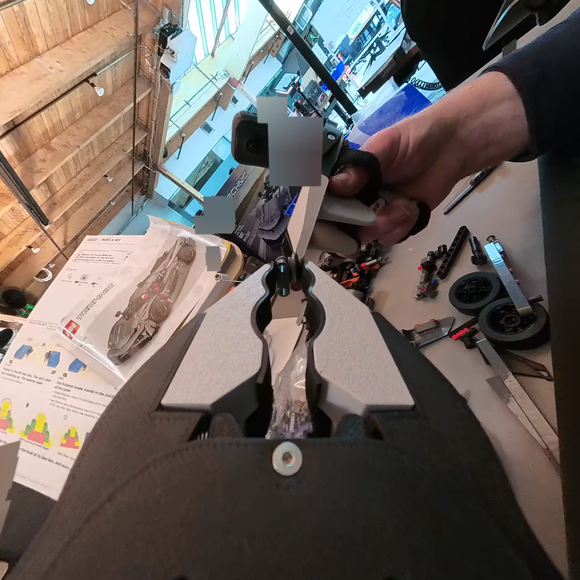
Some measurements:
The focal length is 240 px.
If I'm looking through this camera, how far away is point (x=50, y=445), in inches? Number only.
14.2
which is deeper point (x=314, y=346) or point (x=65, y=207)
point (x=65, y=207)
how far apart point (x=11, y=302) and point (x=50, y=445)
Measure in inches. Number only.
255.6
